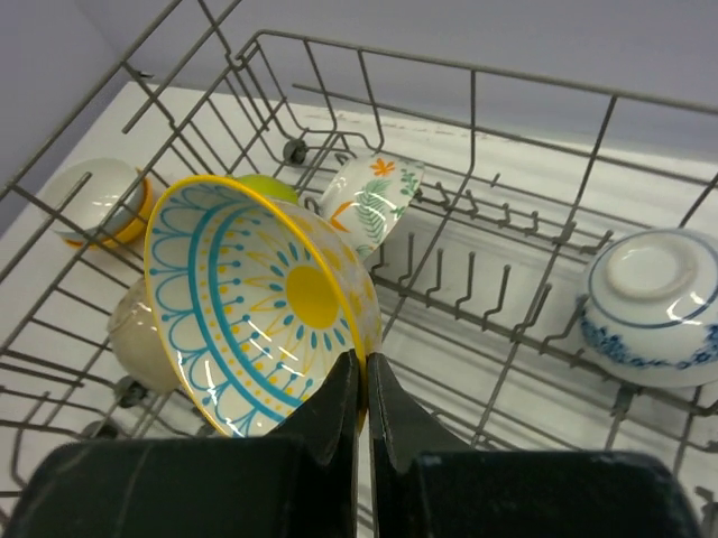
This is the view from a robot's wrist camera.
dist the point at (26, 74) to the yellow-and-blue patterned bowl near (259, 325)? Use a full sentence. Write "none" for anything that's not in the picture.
Between the point at (26, 74) and the yellow-and-blue patterned bowl near (259, 325), the distance is 679 mm.

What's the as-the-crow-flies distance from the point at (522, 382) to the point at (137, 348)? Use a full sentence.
The point at (137, 348) lies at a distance from the point at (522, 382) of about 317 mm.

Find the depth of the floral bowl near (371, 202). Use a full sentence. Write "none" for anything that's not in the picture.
The range from the camera to the floral bowl near (371, 202) is 347 mm.

